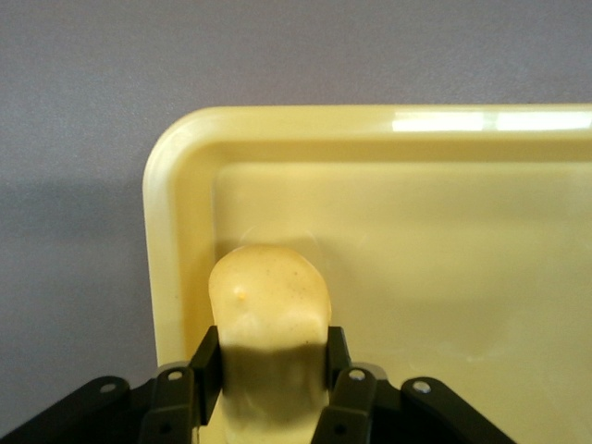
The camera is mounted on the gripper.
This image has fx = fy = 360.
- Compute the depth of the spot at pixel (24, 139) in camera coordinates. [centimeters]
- roughly 19.1 centimeters
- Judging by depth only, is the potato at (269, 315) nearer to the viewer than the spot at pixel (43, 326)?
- yes
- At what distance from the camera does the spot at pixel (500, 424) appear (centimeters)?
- roughly 21.0 centimeters
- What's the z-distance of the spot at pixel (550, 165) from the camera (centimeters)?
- roughly 18.5 centimeters
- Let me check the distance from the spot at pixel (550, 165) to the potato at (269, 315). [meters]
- roughly 0.165 meters
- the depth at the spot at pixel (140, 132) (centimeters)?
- roughly 18.7 centimeters
